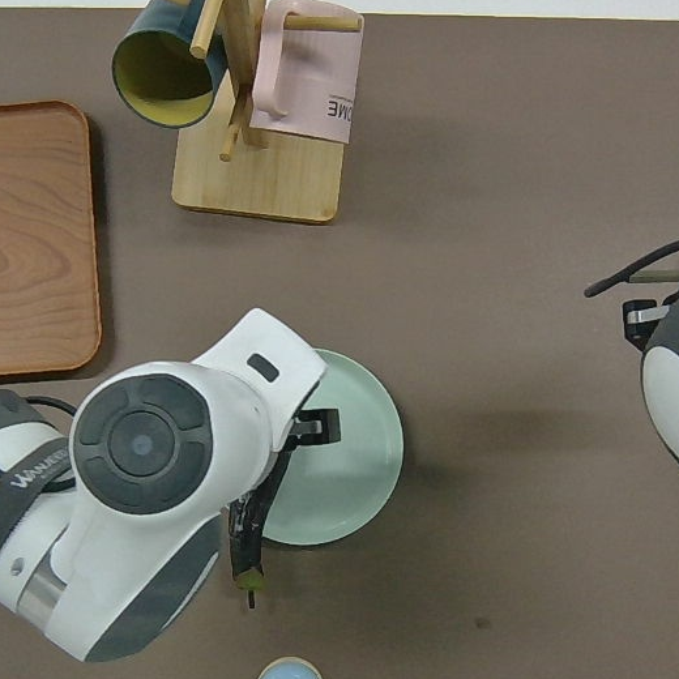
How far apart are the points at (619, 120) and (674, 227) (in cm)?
11.9
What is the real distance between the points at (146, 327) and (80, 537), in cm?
43.3
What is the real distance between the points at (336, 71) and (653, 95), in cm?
37.5
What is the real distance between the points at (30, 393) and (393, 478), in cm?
35.4
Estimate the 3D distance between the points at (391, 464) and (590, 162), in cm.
35.8
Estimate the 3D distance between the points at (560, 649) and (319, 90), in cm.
54.1
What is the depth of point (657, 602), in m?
0.839
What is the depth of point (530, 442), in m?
0.850
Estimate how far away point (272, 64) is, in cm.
66.5
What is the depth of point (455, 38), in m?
0.883
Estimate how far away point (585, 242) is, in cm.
87.3
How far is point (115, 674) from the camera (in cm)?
83.5
